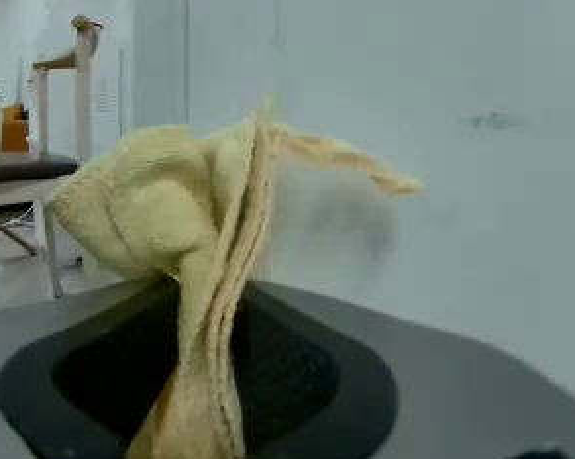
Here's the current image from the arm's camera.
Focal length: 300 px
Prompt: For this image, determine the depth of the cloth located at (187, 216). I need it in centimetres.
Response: It's roughly 9.5 centimetres from the lens.

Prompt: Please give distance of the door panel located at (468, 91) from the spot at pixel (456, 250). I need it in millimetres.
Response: It's about 53 millimetres.

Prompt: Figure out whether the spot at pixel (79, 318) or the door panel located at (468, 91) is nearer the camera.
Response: The spot at pixel (79, 318), by the look of it.

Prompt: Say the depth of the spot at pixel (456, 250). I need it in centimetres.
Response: Around 10.6 centimetres.

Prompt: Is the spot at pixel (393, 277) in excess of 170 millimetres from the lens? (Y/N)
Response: N

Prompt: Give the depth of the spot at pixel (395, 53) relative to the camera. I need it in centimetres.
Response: Looks like 9.3 centimetres.

